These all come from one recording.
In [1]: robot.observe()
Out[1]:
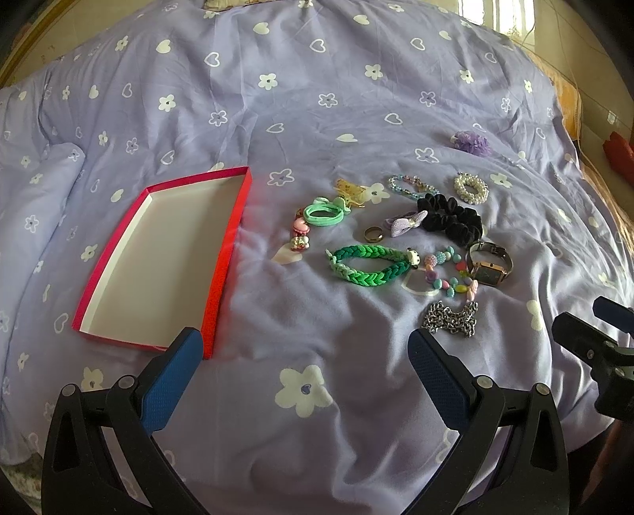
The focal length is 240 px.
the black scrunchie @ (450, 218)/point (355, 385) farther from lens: The black scrunchie @ (450, 218)
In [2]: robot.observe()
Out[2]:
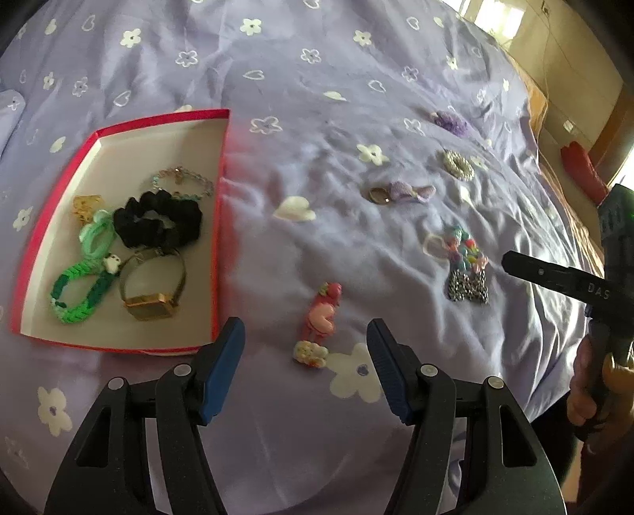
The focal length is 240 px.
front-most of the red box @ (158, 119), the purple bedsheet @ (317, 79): The red box
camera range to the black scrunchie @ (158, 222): 17 cm
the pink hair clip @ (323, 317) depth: 15 cm
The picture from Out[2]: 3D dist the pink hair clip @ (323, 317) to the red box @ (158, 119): 32 cm
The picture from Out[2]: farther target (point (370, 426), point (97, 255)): Point (97, 255)
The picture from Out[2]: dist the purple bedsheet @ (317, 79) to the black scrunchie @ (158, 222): 38 cm
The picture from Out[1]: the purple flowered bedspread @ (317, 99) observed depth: 45 cm
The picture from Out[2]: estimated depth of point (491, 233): 24 cm
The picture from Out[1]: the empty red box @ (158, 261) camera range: 28 cm
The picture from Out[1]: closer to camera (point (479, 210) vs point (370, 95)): Point (479, 210)
